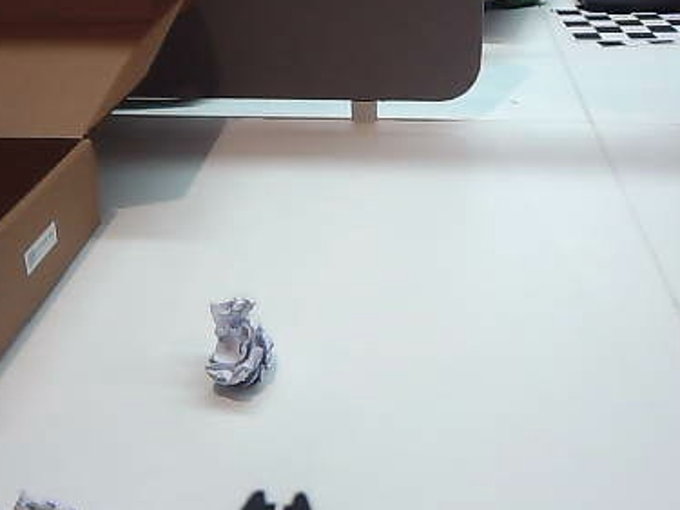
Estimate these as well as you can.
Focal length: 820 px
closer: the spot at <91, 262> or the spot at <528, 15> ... the spot at <91, 262>
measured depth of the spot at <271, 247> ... 53.5 centimeters
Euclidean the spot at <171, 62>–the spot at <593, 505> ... 54.3 centimeters
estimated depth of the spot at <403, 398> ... 39.7 centimeters
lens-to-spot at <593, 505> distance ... 33.6 centimeters
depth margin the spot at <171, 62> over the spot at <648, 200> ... 14.8 centimeters
